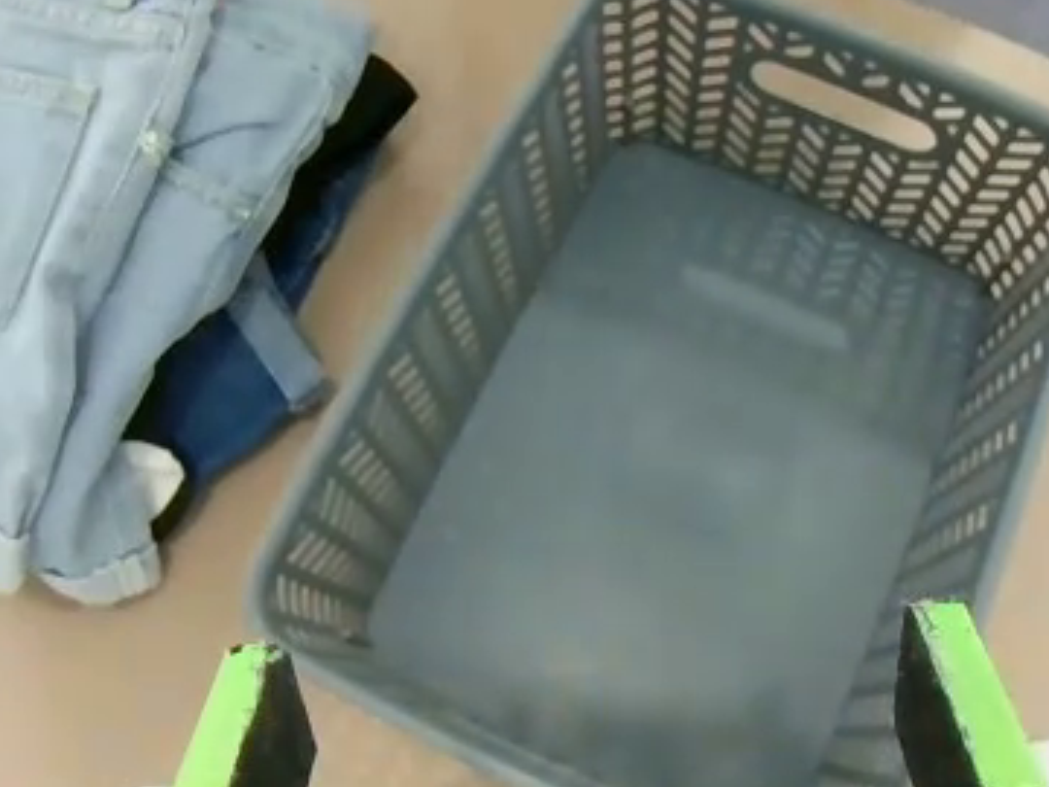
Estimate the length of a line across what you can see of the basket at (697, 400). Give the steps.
Physical size: about 21.7 cm
Edge pixels: (410, 295), (1002, 539)
Size in the image = sqrt((1002 - 410)^2 + (539 - 295)^2) = 640 px
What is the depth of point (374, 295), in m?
0.486
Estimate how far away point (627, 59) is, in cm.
45.5
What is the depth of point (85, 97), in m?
0.374
